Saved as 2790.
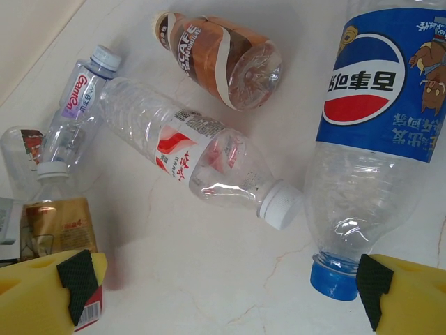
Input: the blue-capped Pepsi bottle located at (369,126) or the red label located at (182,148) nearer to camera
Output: blue-capped Pepsi bottle
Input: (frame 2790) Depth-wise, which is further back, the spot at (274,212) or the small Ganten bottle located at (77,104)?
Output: small Ganten bottle located at (77,104)
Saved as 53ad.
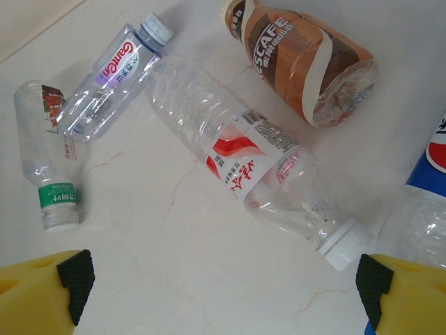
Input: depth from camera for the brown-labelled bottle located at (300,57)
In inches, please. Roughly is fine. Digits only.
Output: 7
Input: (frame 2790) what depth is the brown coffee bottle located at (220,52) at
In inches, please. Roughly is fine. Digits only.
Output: 8
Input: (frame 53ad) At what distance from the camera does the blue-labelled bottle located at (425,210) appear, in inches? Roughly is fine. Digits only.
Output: 6
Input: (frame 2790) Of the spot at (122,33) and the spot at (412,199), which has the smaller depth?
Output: spot at (412,199)
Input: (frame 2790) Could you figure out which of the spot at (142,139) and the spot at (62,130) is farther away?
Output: spot at (62,130)
